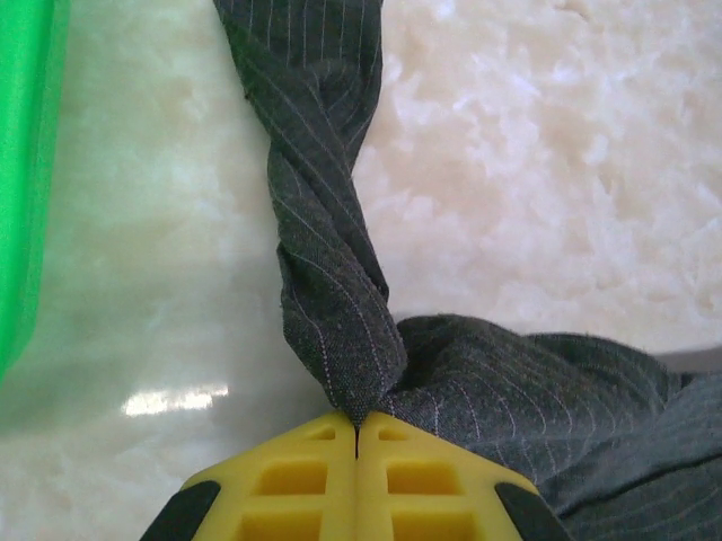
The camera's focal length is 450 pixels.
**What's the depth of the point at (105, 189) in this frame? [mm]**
Approximately 228mm

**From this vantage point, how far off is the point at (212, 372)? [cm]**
Approximately 22.3cm

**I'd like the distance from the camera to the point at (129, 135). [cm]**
Approximately 23.5cm

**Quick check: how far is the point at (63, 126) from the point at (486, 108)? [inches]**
Approximately 9.6in

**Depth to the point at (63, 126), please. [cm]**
Approximately 23.0cm

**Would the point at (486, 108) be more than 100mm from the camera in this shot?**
Yes

